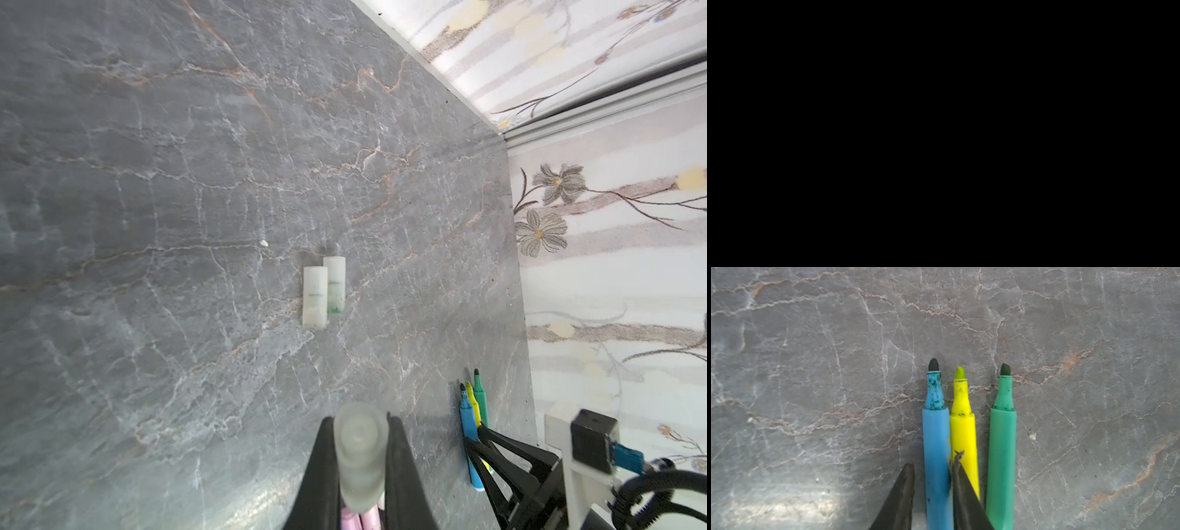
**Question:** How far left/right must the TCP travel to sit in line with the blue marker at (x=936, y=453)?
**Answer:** Right: 0.004 meters

